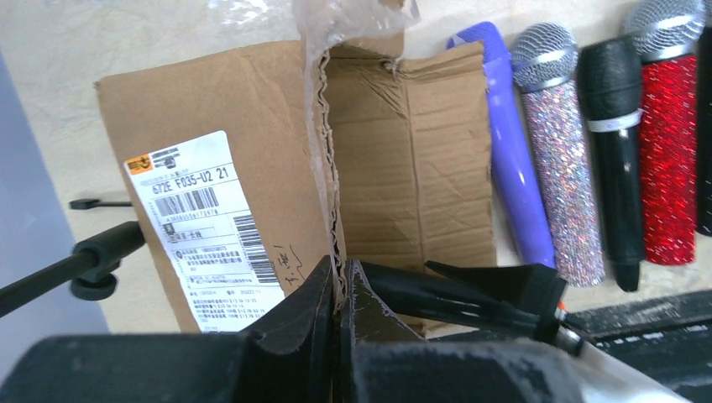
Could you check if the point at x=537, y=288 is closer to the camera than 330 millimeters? yes
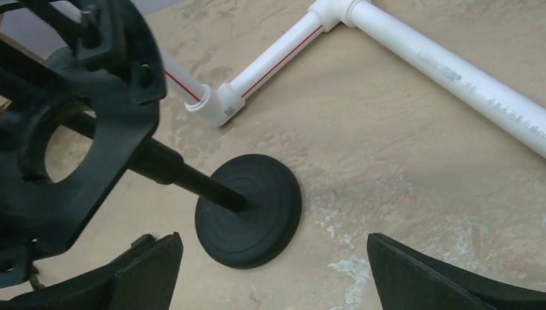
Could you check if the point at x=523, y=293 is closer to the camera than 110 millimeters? yes
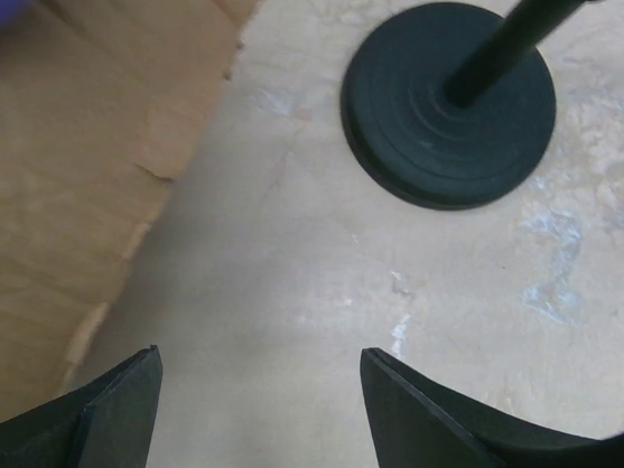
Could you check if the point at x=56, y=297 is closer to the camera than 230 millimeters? yes
